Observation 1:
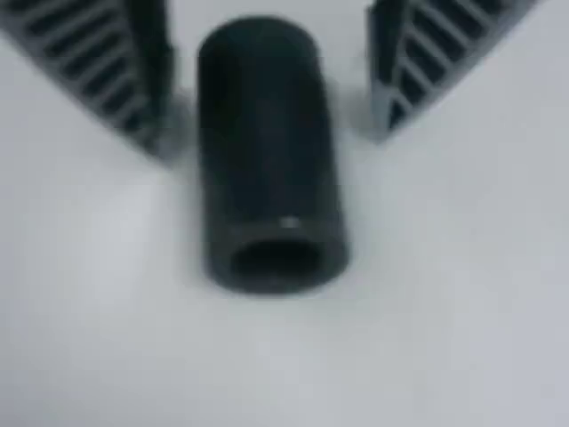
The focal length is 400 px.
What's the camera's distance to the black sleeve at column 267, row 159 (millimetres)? 87
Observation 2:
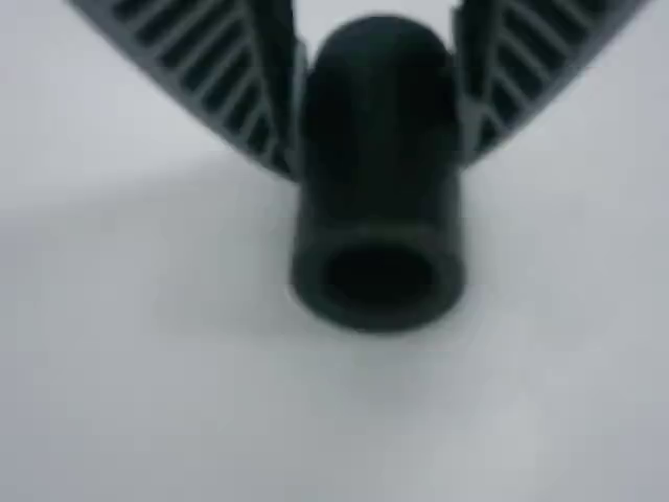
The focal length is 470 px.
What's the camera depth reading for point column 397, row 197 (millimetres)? 82
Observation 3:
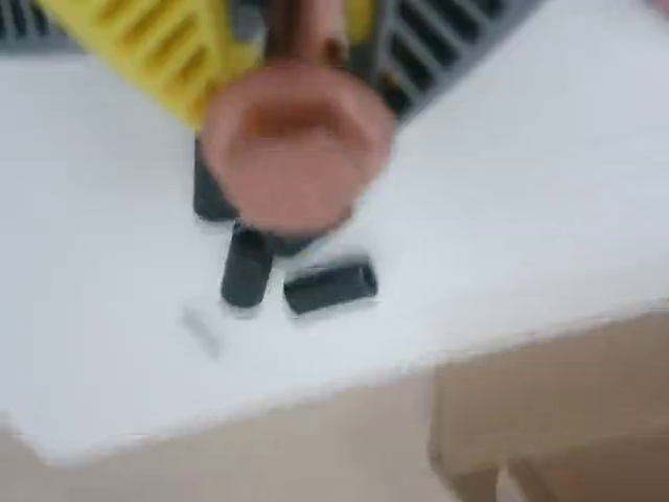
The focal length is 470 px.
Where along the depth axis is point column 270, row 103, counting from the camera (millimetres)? 71
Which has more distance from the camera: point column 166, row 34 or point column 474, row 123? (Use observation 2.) point column 474, row 123
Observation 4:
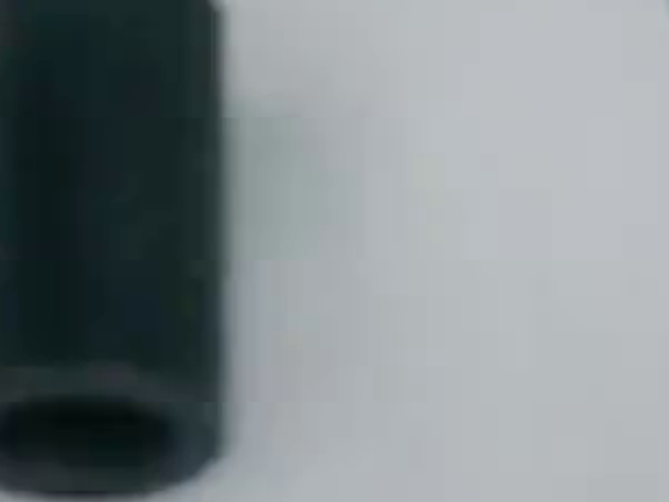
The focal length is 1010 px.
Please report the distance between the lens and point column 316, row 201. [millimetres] 168
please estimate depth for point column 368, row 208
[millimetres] 167
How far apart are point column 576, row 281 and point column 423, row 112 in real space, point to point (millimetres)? 40
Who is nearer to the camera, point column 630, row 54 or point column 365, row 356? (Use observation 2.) point column 630, row 54
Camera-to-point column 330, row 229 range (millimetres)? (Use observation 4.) 171
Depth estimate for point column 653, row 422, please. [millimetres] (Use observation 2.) 176
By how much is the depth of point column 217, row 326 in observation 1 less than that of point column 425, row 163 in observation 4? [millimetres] 29
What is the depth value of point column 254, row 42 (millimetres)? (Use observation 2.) 73
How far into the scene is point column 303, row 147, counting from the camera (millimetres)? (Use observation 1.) 90
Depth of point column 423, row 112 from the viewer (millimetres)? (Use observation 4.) 156
